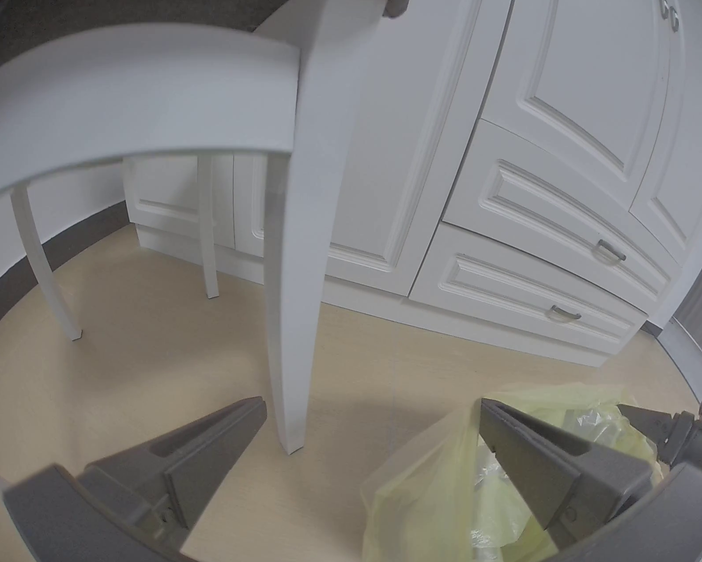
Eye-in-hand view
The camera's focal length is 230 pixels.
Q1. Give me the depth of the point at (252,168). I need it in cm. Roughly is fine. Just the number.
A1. 39

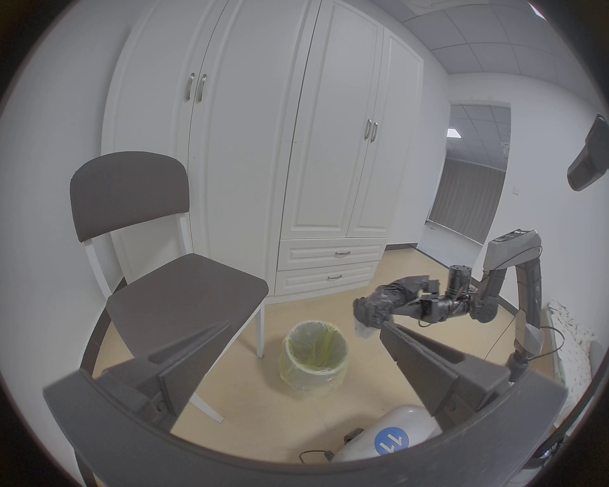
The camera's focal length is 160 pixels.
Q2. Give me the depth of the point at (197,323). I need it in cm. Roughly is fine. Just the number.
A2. 31

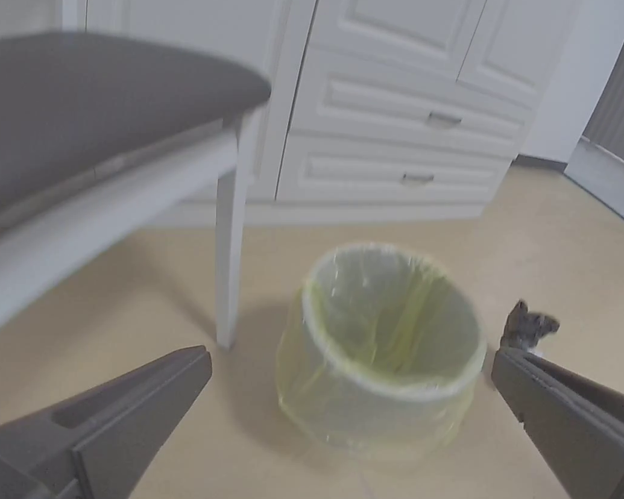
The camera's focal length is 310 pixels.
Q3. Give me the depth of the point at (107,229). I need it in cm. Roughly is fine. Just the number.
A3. 19

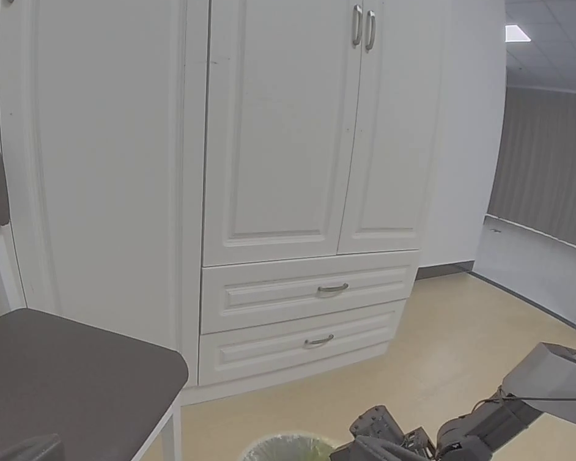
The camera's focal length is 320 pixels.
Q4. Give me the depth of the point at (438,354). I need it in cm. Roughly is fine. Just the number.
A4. 130

